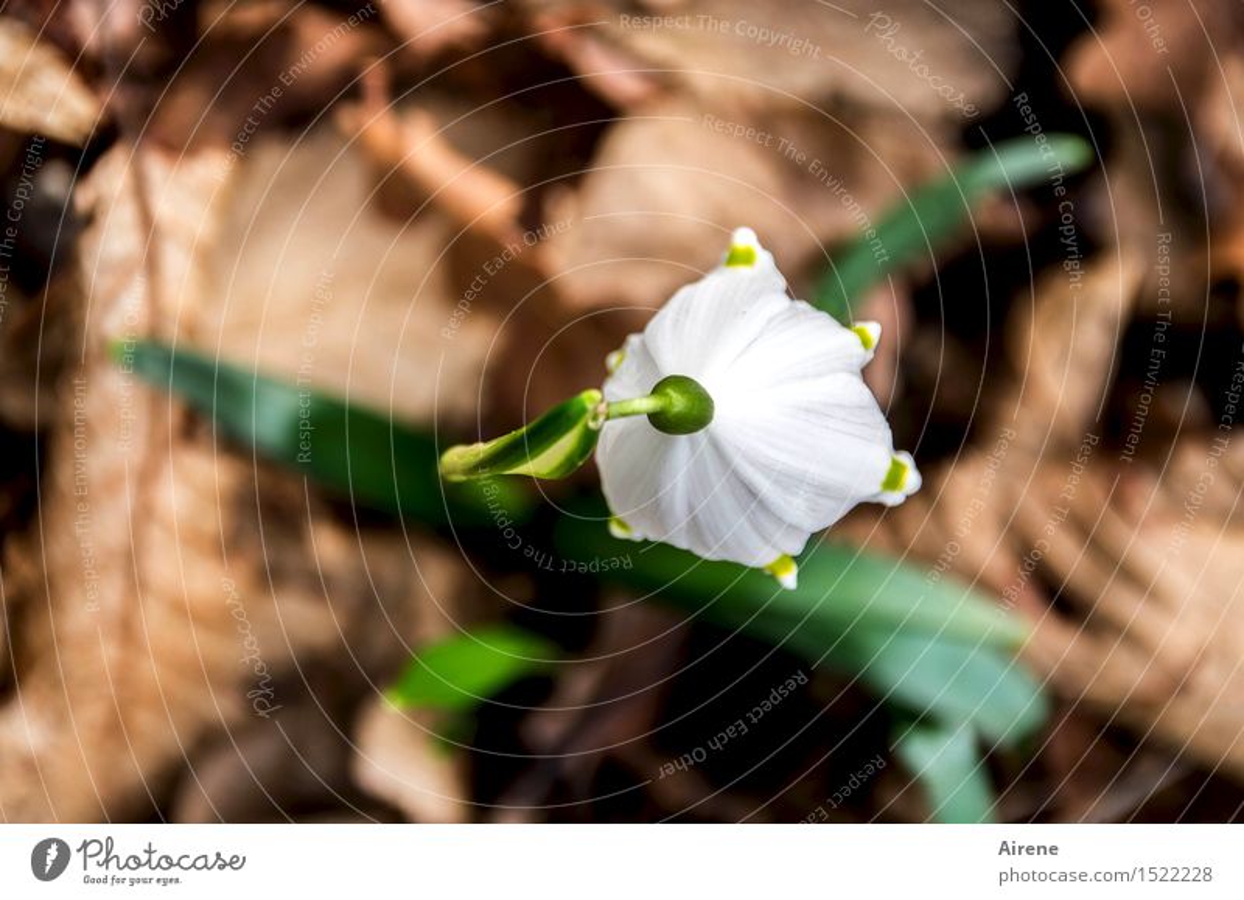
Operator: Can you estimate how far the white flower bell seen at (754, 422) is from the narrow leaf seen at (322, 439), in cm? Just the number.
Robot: 4.2
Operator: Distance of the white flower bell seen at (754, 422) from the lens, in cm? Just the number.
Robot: 13.4
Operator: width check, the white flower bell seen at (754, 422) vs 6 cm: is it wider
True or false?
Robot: False
